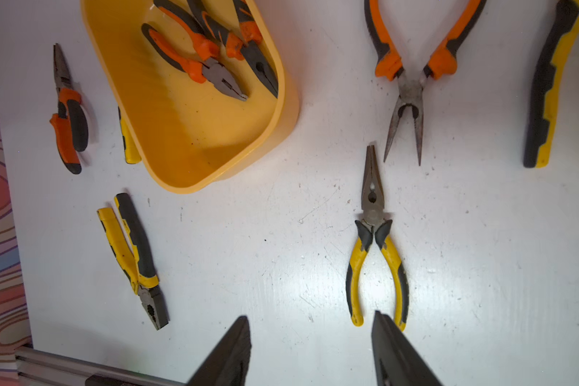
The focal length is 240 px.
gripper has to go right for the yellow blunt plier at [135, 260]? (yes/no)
No.
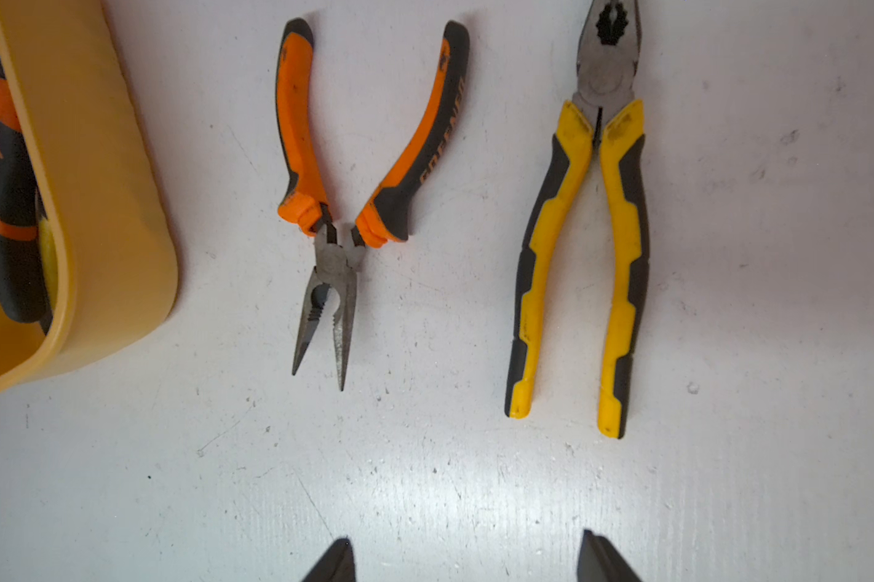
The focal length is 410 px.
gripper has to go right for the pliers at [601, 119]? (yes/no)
Yes.
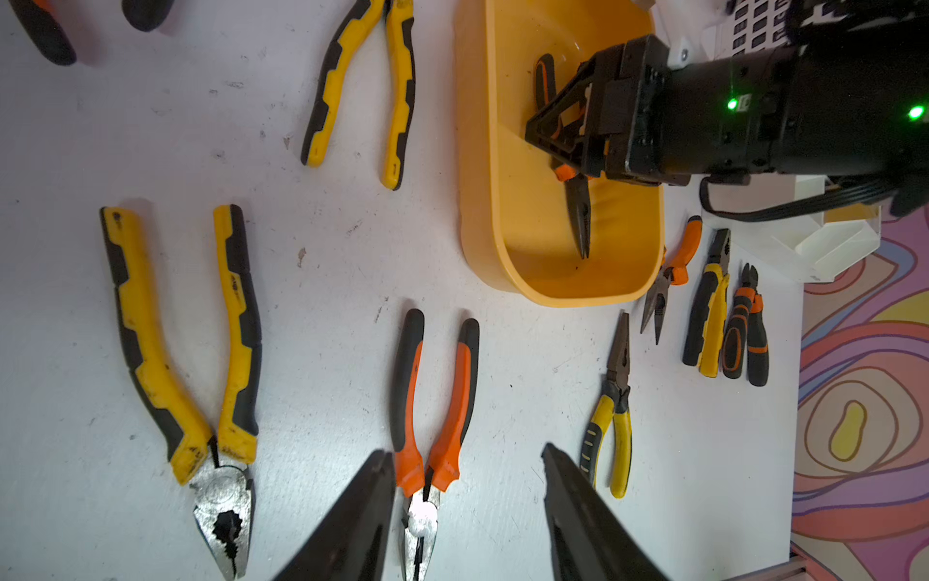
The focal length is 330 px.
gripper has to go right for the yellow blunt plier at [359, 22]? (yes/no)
No.
